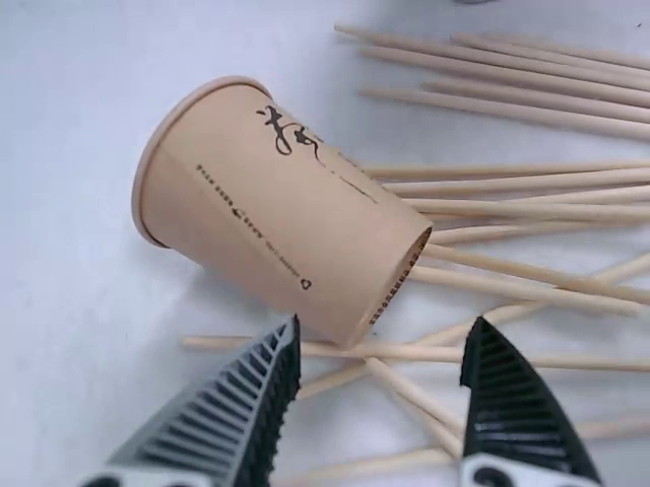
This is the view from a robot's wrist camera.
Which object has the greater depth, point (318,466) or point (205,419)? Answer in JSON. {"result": "point (318,466)"}
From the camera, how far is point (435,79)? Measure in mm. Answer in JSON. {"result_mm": 200}
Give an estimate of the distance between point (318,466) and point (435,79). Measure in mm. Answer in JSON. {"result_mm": 160}
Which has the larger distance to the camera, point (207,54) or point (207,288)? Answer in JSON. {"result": "point (207,54)"}
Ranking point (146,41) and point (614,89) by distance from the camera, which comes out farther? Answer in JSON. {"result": "point (146,41)"}
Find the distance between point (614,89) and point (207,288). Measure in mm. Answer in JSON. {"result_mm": 178}
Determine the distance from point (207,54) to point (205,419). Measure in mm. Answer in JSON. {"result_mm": 201}
